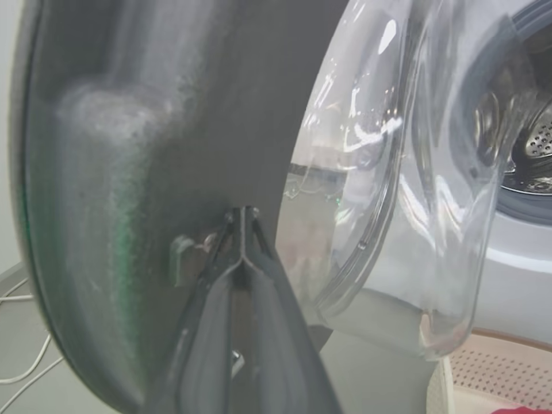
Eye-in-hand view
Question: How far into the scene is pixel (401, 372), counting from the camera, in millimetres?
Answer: 585

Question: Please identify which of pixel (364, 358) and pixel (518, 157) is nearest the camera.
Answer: pixel (364, 358)

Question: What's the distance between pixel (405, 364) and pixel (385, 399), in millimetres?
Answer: 86

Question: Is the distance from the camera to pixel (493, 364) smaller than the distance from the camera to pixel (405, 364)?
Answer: Yes.

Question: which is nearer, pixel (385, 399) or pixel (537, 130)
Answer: pixel (385, 399)

